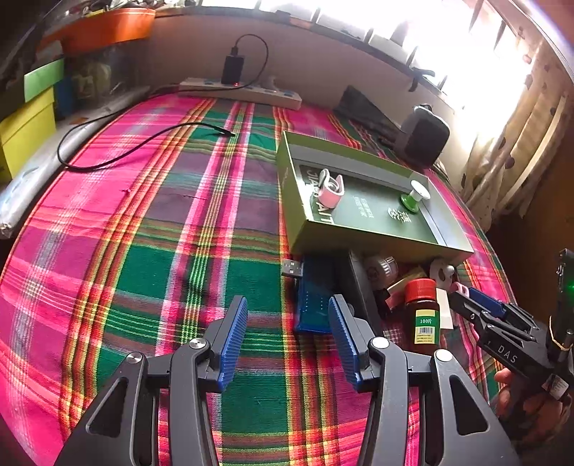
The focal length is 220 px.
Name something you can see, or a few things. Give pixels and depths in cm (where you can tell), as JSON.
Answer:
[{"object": "pink clip", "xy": [331, 192], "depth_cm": 20.2}, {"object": "black cable", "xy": [129, 155]}, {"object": "red cap", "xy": [421, 290], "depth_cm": 14.3}, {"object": "green box", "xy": [298, 194], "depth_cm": 15.9}, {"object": "green-and-white spool", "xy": [414, 198], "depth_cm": 26.1}]

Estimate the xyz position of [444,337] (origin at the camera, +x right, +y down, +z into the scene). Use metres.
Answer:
(0.153, 0.091, 0.160)

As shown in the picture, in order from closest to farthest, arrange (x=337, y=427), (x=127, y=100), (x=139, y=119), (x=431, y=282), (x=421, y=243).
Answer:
(x=337, y=427), (x=431, y=282), (x=421, y=243), (x=139, y=119), (x=127, y=100)

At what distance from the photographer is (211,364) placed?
0.069m

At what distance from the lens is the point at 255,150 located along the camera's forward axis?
0.809ft

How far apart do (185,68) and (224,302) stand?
555mm

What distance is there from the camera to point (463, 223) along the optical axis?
0.338 m

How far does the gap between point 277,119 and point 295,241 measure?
0.273m

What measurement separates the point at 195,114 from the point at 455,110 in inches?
29.88

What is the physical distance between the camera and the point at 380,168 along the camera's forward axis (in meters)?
0.275

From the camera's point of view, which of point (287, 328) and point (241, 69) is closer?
point (287, 328)

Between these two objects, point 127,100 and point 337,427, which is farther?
point 127,100

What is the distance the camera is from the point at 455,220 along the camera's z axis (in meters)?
0.242

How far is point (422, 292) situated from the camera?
14.2 centimetres

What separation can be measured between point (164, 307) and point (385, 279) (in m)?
0.154

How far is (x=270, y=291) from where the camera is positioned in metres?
0.146

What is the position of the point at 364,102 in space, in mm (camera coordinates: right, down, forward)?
(199, -360, 455)

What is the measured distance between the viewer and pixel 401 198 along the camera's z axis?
10.85 inches
